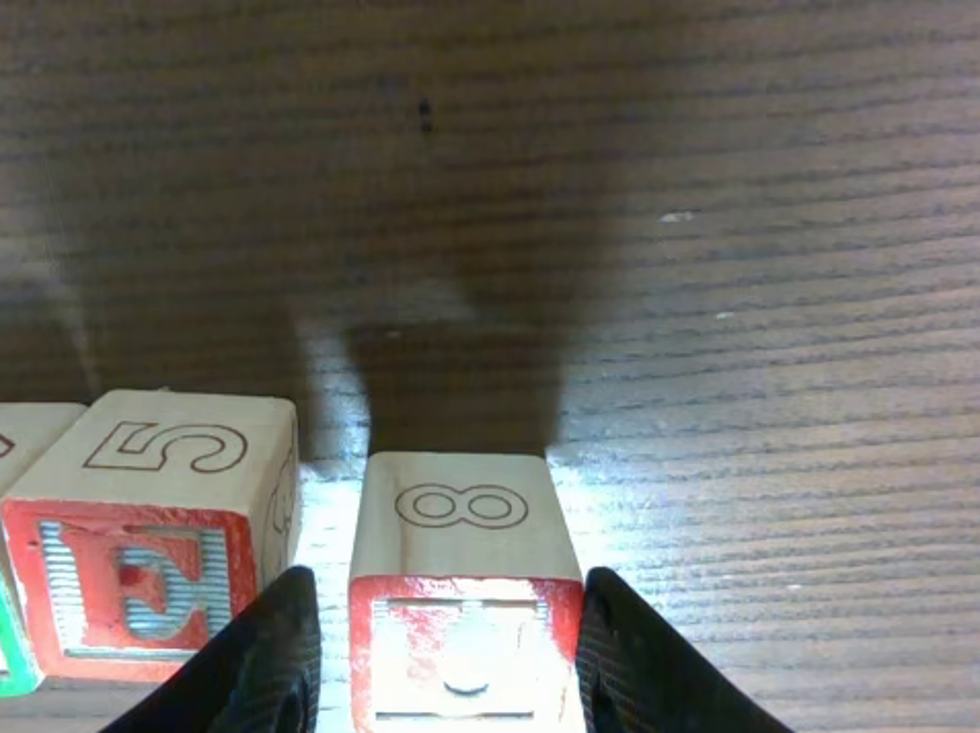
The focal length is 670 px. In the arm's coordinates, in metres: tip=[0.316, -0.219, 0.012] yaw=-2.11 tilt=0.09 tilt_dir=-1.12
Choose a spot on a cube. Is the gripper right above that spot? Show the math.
Cube: pixel (467, 588)
Going straight down, the gripper lands at: (436, 606)
Gap right in the picture ~ 0.003 m
Gap up in the picture ~ 0.012 m
Picture right, in the arm's axes = (cos(yaw), sin(yaw)) = (cos(-2.11), sin(-2.11)) = (-0.513, -0.858)
Picture up, in the arm's axes = (-sin(yaw), cos(yaw)) = (0.858, -0.513)
Move = gap right * picture right + gap up * picture up = 0.003 * (-0.513, -0.858) + 0.012 * (0.858, -0.513) = (0.009, -0.009) m
New position = tip + move = (0.316, -0.219) + (0.009, -0.009) = (0.325, -0.228) m
Length of the move = sqrt(0.009**2 + (-0.009)**2) = 0.013 m
Lined up (within 0.02 m)? 0.013 < 0.02, so yes
